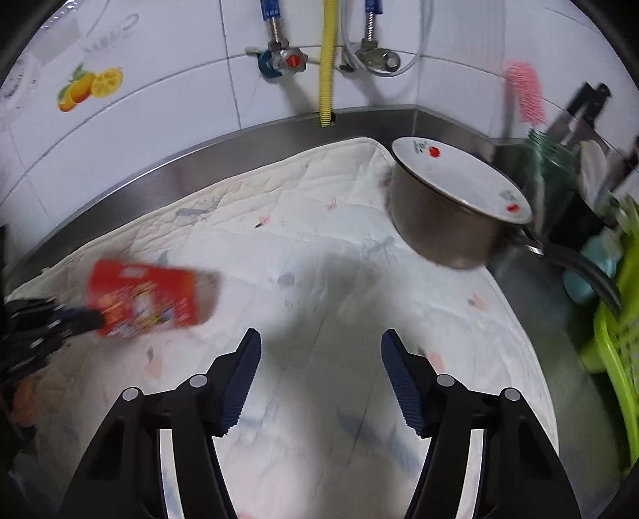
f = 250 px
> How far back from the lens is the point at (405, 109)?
~33.8 cm
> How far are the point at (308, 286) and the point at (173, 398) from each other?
~19.7 cm
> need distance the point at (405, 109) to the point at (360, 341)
~38.0 cm
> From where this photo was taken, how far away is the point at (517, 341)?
~19.1 cm
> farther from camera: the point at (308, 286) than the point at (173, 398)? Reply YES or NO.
YES
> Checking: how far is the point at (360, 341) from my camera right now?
~21.2 cm
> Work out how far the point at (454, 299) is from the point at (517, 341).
~9.2 cm
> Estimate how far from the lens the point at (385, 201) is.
~34.0 cm
